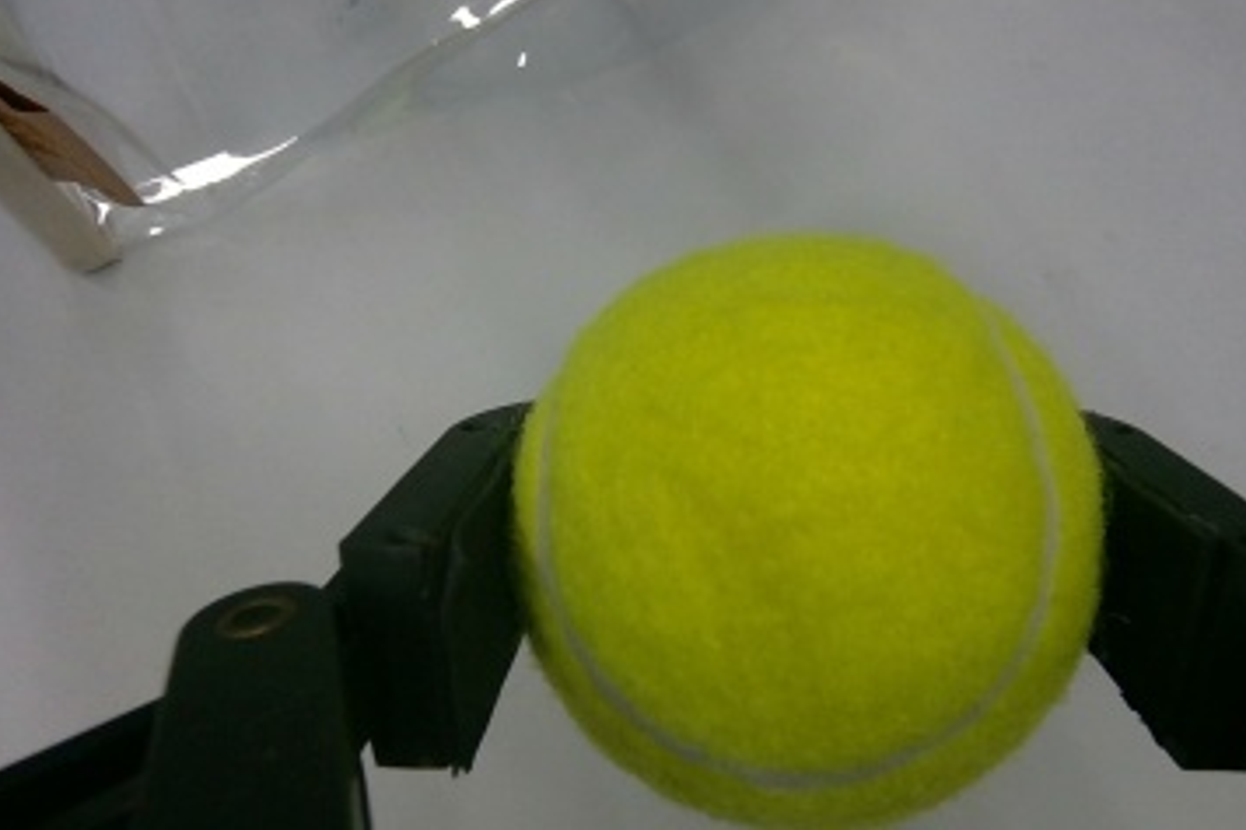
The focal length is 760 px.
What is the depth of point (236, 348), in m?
0.176
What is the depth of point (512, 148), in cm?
19.3
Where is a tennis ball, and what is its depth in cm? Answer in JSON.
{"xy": [810, 485], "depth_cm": 6.8}
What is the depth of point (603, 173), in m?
0.192
